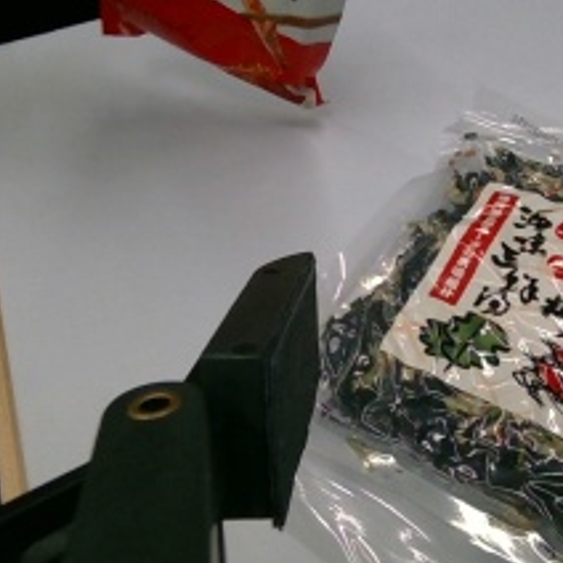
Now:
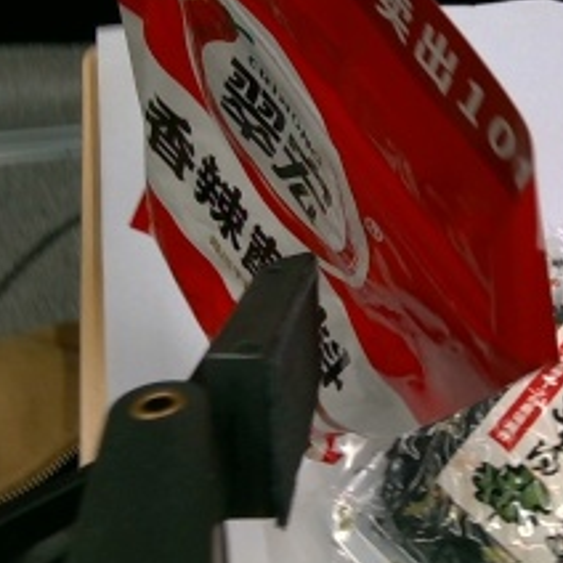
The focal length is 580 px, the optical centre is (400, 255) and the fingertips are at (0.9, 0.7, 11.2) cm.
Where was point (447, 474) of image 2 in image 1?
[390, 339]
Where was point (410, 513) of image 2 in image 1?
[358, 386]
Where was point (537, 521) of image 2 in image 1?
[498, 360]
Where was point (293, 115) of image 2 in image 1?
out of view
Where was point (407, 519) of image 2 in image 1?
[356, 392]
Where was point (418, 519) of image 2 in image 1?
[367, 389]
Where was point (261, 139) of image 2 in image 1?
out of view
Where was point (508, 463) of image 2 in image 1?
[455, 315]
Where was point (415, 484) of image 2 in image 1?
[357, 355]
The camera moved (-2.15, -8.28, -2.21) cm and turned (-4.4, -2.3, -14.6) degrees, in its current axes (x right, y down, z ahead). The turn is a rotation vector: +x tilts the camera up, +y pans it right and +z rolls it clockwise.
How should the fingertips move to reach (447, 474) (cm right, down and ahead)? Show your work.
Match in image 1: (390, 339)
Lens distortion: small
Without the rotation = (390, 339) rotated by (4.4, 2.3, 14.6) degrees = (398, 292)
Disparity in y = 292 − 474 = -182 px
Pixels from centre = 292 − 255 = 37 px
Depth = (focal length × move down − pixels from centre × move ahead) / disparity = (580 × (-8.28) − 37 × (-2.21)) / (-182) = (-4802.4 − (-81.77)) / (-182) = -4720.63 / (-182) = 25.9 cm
Right of the camera = (x − centre x) × depth / focal length = (447 − 400) × 25.9 / 580 = 2.1 cm
Down from the camera = (y − centre y) × depth / focal length = (474 − 255) × 25.9 / 580 = 9.8 cm
From the fingertips = (right, down, depth) − fingertips = (2.1, 9.8, 25.9) − (0.9, 0.7, 11.2) = (1.2, 9.1, 14.7) cm
Between the fingers? no
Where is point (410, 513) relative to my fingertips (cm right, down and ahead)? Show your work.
Match in image 1: (358, 386)
Lens distortion: small
Without the rotation = (358, 386) rotated by (4.4, 2.3, 14.6) degrees = (356, 328)
Disparity in y = 328 − 513 = -185 px
Pixels from centre = 328 − 255 = 73 px
Depth = (focal length × move down − pixels from centre × move ahead) / disparity = (580 × (-8.28) − 73 × (-2.21)) / (-185) = (-4802.4 − (-161.33)) / (-185) = -4641.07 / (-185) = 25.1 cm
Right of the camera = (x − centre x) × depth / focal length = (410 − 400) × 25.1 / 580 = 0.4 cm
Down from the camera = (y − centre y) × depth / focal length = (513 − 255) × 25.1 / 580 = 11.2 cm
From the fingertips = (right, down, depth) − fingertips = (0.4, 11.2, 25.1) − (0.9, 0.7, 11.2) = (-0.5, 10.5, 13.9) cm
Between the fingers? no
